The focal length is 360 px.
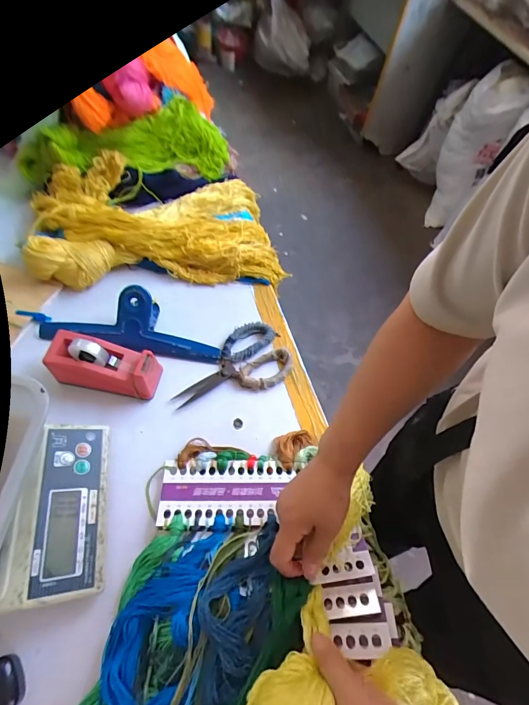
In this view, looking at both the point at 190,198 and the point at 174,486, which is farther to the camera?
the point at 190,198

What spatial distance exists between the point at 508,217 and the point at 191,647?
1.582ft

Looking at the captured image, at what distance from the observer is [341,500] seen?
39.6cm

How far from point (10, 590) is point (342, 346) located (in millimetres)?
1228

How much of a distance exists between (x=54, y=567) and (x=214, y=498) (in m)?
0.19

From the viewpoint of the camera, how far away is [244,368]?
602mm

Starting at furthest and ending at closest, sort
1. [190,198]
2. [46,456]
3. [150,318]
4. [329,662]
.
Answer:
[190,198] → [150,318] → [46,456] → [329,662]

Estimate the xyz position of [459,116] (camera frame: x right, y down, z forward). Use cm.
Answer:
(96.7, -116.8, 178.8)

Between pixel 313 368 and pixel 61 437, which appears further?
pixel 313 368

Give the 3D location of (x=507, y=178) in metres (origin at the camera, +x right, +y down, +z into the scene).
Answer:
(0.167, -0.120, 0.248)

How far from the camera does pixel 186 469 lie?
507 millimetres

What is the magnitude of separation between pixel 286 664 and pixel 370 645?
10.3 cm

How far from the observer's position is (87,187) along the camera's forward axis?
2.322ft

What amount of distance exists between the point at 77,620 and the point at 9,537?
0.13 m

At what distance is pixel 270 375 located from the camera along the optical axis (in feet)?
1.95

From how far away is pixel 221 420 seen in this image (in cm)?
55.7

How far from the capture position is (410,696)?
316 mm

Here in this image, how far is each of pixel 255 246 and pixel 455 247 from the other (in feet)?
1.52

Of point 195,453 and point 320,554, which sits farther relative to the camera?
point 195,453

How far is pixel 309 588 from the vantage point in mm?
404

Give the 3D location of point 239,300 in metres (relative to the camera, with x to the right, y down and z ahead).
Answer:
(-0.047, -0.099, 0.691)

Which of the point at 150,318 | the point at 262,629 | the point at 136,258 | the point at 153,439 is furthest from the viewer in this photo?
the point at 136,258

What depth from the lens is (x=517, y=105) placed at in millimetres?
1692
